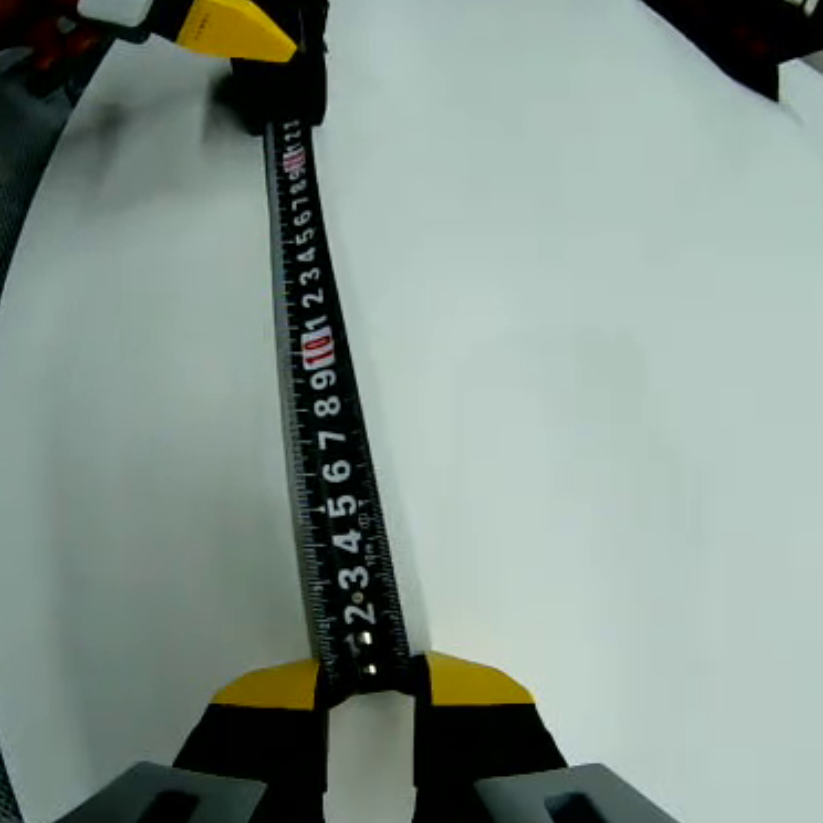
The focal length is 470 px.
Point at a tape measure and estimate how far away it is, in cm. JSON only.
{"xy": [346, 554], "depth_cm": 11.5}
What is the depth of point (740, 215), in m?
0.18
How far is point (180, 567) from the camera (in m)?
0.13
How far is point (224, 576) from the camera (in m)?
0.13
